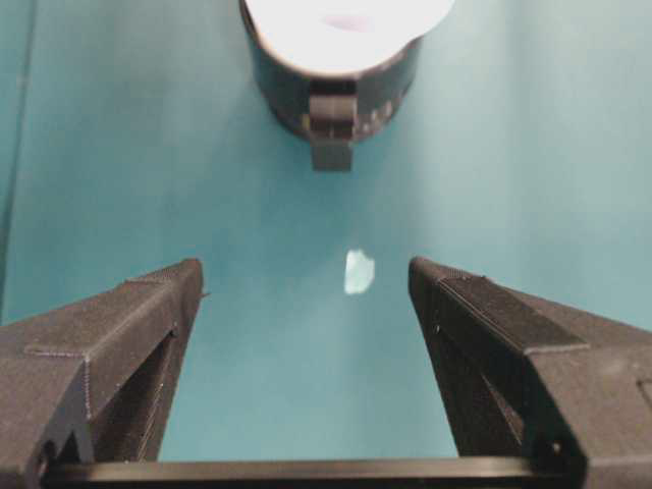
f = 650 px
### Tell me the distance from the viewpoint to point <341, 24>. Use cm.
21.3 centimeters

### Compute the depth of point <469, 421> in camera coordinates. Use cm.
12.8 centimeters

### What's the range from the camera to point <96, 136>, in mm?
298 millimeters

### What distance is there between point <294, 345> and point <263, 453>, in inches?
1.7 inches

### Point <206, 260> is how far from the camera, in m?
0.280 meters

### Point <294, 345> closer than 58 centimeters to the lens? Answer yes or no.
yes

